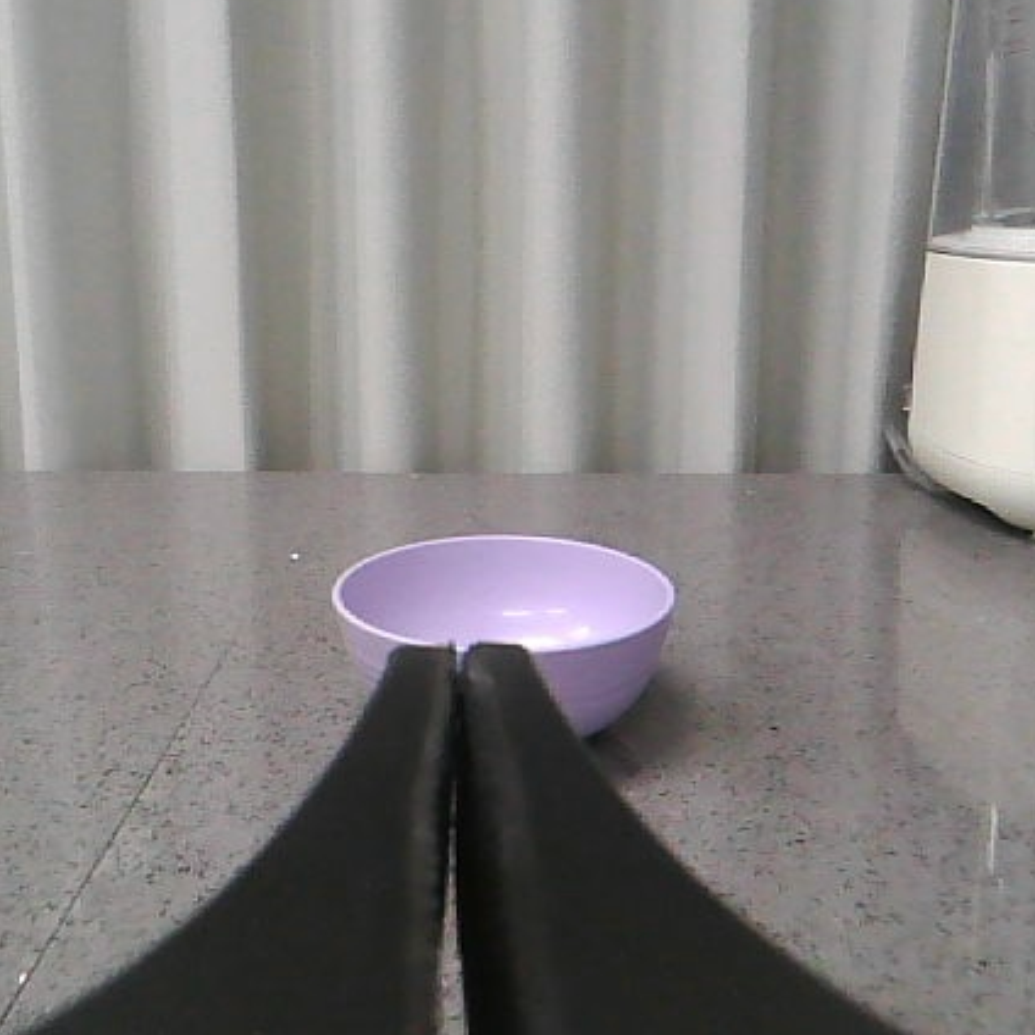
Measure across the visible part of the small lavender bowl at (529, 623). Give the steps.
Real size ≈ 13.2 cm
Opposite edges: (341, 575), (658, 657)
Size in pixels = √((658 − 341)² + (657 − 575)²) = 327 px
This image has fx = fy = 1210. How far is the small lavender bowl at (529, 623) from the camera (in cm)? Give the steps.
Distance = focal length × real size ÷ size in pixels = 1210 × 13.2 ÷ 327 = 48.8 cm
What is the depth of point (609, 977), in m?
0.07
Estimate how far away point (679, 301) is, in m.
0.89
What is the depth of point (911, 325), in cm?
88.0
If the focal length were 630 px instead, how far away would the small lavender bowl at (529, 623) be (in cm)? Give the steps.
Distance = focal length × real size ÷ size in pixels = 630 × 13.2 ÷ 327 = 25.4 cm
